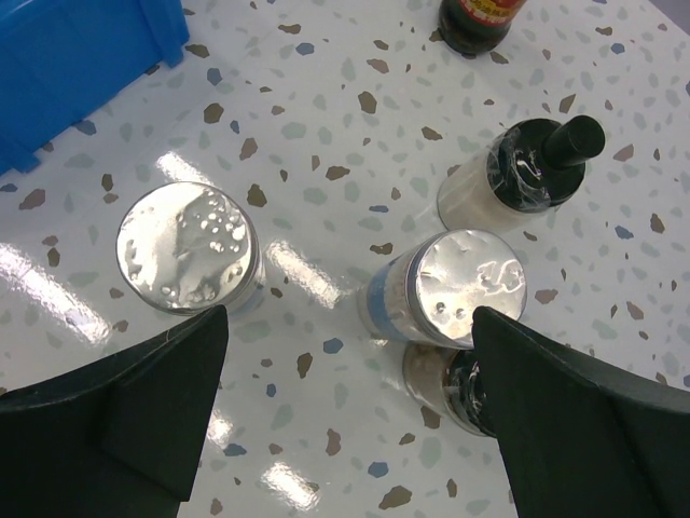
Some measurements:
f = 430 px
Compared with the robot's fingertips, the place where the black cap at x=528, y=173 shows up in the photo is higher.
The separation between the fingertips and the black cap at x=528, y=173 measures 6.6 inches.
